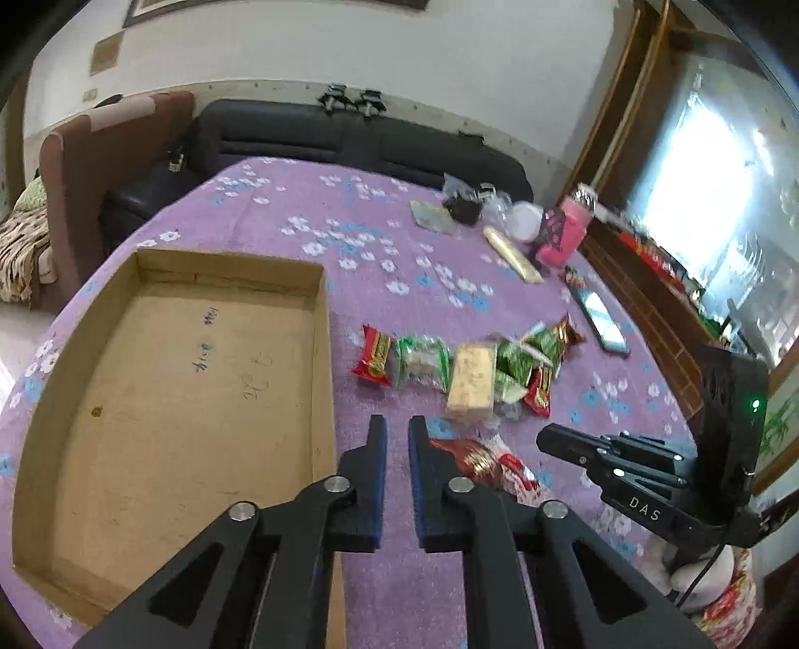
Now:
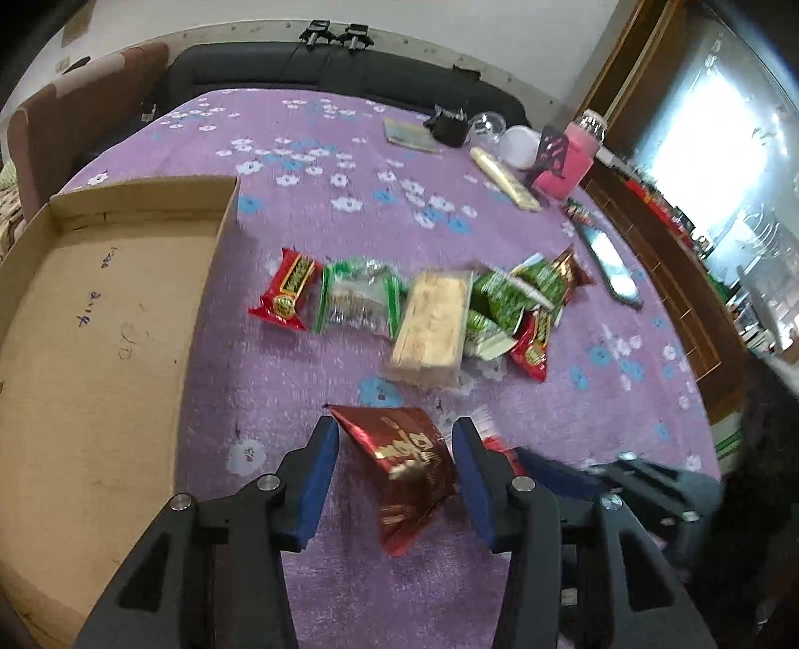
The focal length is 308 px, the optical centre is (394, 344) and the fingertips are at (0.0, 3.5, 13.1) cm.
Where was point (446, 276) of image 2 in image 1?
[478, 346]
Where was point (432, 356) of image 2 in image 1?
[475, 402]
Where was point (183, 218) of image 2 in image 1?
[271, 290]
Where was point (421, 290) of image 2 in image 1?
[462, 357]
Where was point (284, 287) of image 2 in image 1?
[375, 355]
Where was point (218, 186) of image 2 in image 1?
[308, 271]
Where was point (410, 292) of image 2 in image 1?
[455, 359]
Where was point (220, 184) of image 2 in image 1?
[310, 269]
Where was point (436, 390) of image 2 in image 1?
[476, 425]
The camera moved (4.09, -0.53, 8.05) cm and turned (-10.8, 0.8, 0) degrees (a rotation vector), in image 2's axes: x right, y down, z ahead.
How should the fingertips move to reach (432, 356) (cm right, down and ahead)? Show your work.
Same point in image 1: (475, 402)
Lens distortion: too large to triangulate
Estimated depth ≈ 16.0 cm
Right of the camera = (x - centre x) × depth / focal length = (432 - 394) × 16.0 / 308 = 2.0 cm
Down from the camera = (y - centre y) × depth / focal length = (356 - 344) × 16.0 / 308 = 0.6 cm
From the fingertips = (right, down, depth) - fingertips = (2.0, 0.6, 16.0) - (0.0, 3.5, 13.1) = (2.0, -2.9, 2.9) cm
Between the fingers? no
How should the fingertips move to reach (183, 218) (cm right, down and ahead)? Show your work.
Same point in image 1: (271, 290)
Lens distortion: too large to triangulate
Estimated depth ≈ 17.6 cm
Right of the camera ≈ -15.8 cm
Down from the camera ≈ -9.4 cm
From the fingertips = (right, down, depth) - fingertips = (-15.8, -9.4, 17.6) - (0.0, 3.5, 13.1) = (-15.8, -12.9, 4.5) cm
Between the fingers? no
